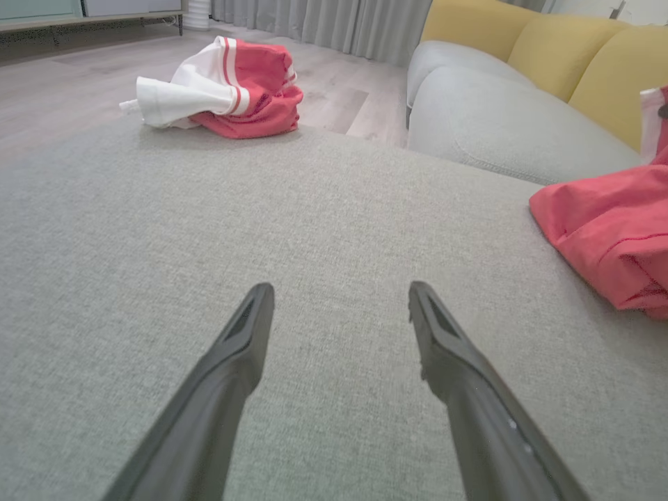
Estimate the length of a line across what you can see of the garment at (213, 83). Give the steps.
Real size ≈ 9.1 cm
Edges: (207, 127), (220, 36)
Size in the image = √((220 - 207)² + (127 - 36)²) = 92 px
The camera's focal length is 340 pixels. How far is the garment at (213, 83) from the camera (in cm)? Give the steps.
Distance from the camera = focal length · real size / size in the image = 340 · 9.1 / 92 = 33.6 cm
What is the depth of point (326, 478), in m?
0.142
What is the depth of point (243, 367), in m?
0.079
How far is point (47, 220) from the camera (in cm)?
21.4
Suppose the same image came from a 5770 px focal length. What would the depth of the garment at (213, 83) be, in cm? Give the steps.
Distance from the camera = focal length · real size / size in the image = 5770 · 9.1 / 92 = 570.7 cm
